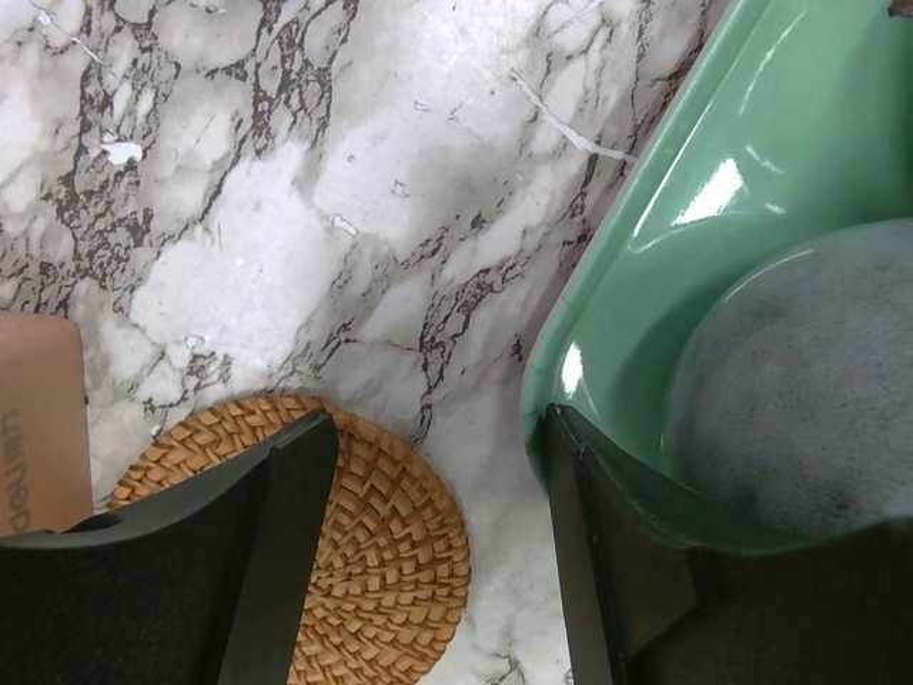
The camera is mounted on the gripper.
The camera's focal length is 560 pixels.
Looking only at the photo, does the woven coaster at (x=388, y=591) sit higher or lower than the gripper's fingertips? lower
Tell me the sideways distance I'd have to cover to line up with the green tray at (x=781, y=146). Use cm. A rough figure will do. 9 right
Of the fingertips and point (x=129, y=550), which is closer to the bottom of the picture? point (x=129, y=550)
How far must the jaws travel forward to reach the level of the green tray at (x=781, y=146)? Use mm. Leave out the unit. 44
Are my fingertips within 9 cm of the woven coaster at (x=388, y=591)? yes
